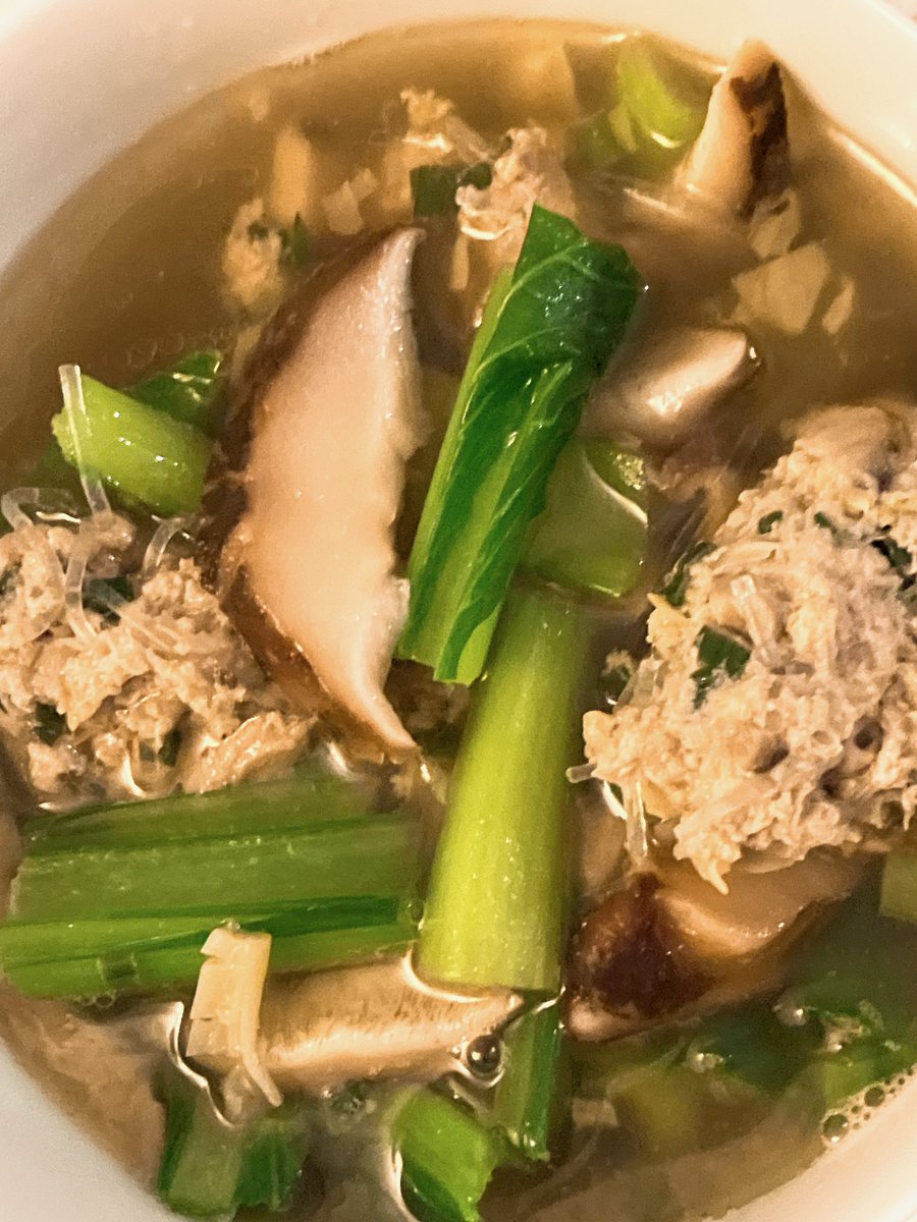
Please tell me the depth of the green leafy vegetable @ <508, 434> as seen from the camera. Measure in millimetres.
The camera is 200 mm from the green leafy vegetable @ <508, 434>.
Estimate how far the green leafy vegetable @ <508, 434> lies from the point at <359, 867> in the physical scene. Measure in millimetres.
About 50 mm, straight-line.
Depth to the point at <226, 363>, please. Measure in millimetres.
218 mm or so.
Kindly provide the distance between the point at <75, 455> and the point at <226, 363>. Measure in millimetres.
Roughly 22 mm.
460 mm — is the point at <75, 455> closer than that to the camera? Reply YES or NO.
YES.
